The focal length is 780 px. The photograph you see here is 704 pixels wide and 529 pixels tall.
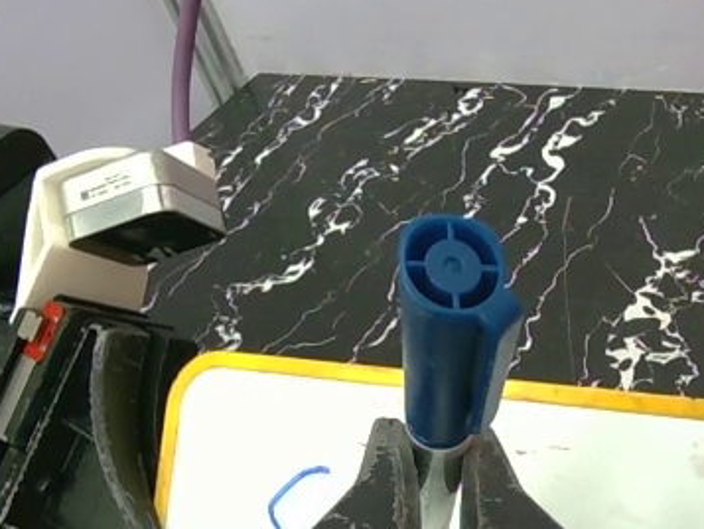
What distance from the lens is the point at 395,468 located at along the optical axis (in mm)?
115

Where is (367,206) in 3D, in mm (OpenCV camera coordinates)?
(13, -43, 599)

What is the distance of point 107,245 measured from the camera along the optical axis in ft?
0.93

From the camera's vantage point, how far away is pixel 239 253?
1.972ft

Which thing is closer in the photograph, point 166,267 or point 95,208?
point 95,208

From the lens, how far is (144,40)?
2.580 ft

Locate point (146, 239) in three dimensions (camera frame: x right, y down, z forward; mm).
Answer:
(-71, -8, 286)

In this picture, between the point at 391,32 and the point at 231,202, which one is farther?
the point at 391,32

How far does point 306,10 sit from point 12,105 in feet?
0.88

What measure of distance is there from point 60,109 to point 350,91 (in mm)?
256

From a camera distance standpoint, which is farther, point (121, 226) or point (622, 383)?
point (622, 383)

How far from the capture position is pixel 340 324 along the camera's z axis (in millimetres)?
503

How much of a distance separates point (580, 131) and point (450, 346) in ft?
1.79

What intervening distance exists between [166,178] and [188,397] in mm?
74

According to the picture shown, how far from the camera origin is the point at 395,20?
2.337ft

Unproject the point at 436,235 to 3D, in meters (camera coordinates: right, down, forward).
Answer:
(0.009, -0.003, 0.081)

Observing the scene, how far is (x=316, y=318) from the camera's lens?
515mm

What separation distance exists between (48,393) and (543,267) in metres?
0.31

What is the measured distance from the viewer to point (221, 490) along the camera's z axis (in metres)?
0.26

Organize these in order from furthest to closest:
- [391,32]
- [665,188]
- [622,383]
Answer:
[391,32] > [665,188] > [622,383]

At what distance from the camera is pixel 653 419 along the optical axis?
0.651ft

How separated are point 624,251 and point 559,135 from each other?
0.15 meters

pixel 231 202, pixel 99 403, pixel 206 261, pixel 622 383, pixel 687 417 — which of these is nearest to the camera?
pixel 687 417
